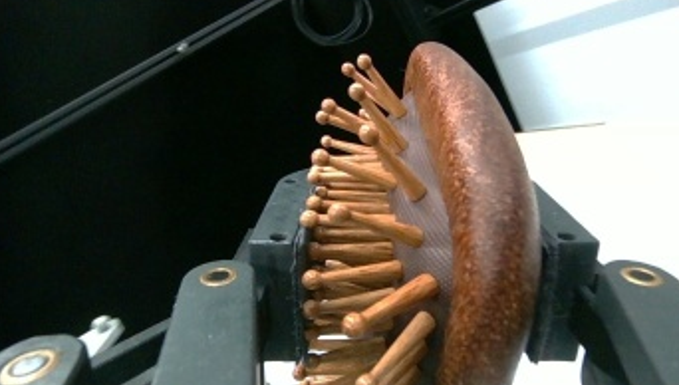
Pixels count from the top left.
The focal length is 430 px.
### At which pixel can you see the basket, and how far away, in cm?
can't see any basket

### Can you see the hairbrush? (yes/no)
yes

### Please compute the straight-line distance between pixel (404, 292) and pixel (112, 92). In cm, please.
roughly 118.4 centimetres

